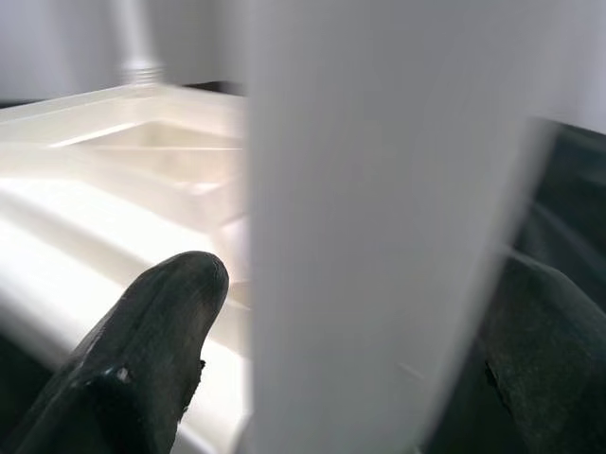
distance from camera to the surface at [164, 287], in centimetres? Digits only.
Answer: 7.2
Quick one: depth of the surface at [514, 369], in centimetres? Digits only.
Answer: 7.4
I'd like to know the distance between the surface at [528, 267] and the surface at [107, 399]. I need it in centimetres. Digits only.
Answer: 7.9
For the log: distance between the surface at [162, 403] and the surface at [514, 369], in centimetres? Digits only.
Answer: 6.6
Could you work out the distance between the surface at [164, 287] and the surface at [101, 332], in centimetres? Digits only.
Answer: 1.4
